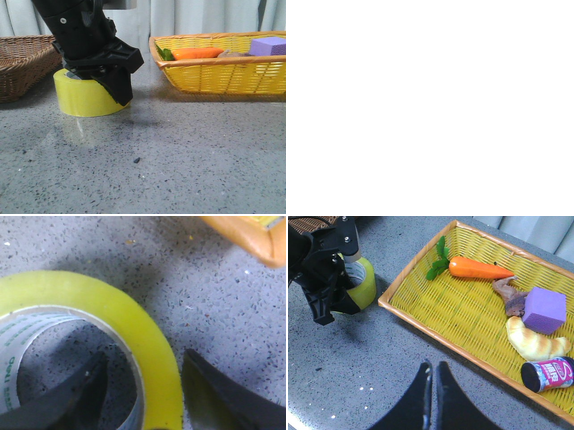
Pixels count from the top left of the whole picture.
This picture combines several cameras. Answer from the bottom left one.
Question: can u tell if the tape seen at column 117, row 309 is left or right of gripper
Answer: left

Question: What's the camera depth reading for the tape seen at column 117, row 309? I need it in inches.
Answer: 3.4

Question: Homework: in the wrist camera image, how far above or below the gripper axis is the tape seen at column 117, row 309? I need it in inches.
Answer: up: 1.7

